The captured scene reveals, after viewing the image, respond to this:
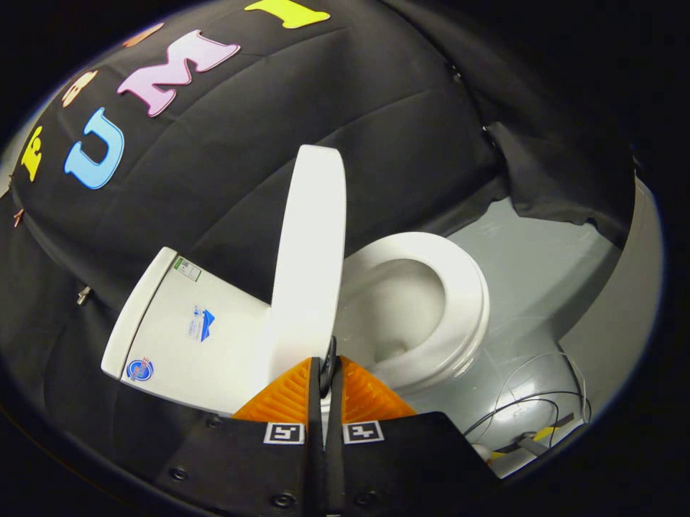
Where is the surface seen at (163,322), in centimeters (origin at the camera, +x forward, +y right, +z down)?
(32.4, -33.2, 13.4)

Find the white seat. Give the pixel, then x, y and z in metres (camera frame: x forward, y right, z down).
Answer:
[470,302], at (0.293, 0.177, 0.068)

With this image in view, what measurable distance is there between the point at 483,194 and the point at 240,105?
943mm

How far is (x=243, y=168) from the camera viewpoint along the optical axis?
1.957 ft

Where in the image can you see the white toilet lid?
(308,266)

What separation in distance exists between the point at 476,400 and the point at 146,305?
0.844 m

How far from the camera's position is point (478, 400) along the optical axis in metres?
0.466

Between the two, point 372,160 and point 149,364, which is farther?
point 372,160

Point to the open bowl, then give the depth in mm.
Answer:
(394,305), 452 mm

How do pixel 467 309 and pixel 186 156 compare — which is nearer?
pixel 467 309

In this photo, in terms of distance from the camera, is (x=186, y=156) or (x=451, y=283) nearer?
(x=451, y=283)

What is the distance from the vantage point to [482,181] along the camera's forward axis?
0.793 m

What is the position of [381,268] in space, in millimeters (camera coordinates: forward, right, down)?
(446, 70, 22)

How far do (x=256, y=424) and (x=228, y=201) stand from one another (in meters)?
0.729

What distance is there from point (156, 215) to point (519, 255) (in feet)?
4.107

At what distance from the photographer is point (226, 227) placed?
70.6 cm

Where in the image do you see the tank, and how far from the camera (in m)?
(197, 338), 0.363 m

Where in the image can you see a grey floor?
[542,273]

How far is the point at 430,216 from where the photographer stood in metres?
0.856

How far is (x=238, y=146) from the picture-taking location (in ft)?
1.805

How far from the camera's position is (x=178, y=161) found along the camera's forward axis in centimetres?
51.7

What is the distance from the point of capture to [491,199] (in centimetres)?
83.0
